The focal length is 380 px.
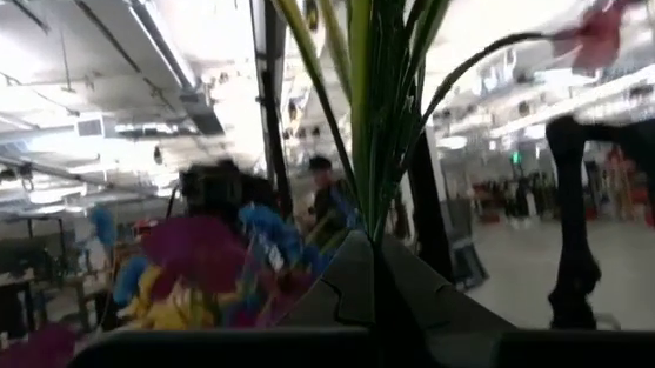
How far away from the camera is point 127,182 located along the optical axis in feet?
14.987

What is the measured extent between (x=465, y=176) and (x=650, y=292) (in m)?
2.267

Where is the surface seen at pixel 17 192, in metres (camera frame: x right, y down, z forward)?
(-3.401, 0.090, 4.260)

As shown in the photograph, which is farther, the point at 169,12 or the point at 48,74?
the point at 48,74

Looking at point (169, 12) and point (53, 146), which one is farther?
point (53, 146)

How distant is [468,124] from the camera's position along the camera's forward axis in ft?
14.585

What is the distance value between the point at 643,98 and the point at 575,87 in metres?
0.625

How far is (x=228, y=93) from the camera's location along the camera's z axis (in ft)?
13.604

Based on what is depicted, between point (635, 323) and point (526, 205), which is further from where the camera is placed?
point (526, 205)

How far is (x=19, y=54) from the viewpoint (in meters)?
3.302

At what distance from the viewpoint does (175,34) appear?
327.1cm

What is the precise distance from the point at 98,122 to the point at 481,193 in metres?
4.389

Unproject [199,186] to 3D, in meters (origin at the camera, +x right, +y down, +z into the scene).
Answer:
(-0.177, 0.003, 0.534)

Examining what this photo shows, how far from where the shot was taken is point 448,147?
4.517m

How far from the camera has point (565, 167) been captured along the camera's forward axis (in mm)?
649

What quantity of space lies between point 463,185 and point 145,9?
363.0 centimetres

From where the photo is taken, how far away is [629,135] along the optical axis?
63.2 centimetres
